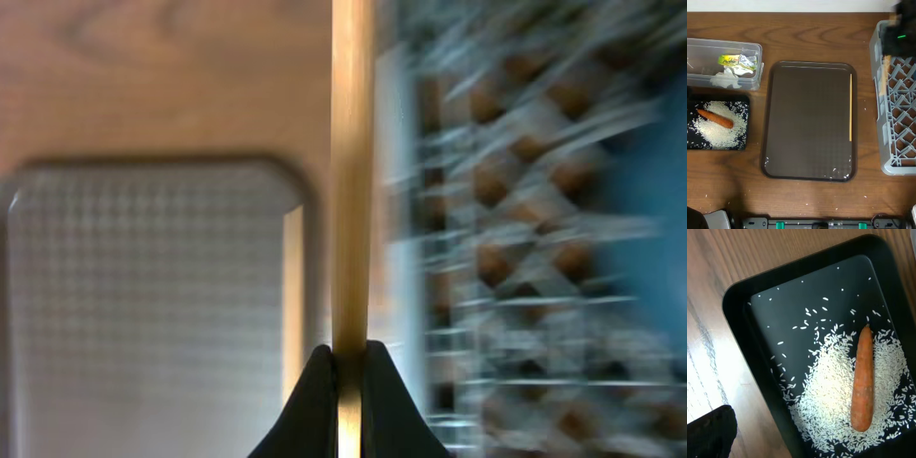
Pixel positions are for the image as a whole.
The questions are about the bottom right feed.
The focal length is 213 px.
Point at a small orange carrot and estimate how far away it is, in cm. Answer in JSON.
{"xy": [862, 379], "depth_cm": 25.6}
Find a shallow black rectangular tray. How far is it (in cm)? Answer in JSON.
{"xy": [737, 294], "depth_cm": 22.8}
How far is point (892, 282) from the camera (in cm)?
24.8
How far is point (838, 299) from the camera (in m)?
0.264
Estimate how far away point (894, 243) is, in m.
0.268
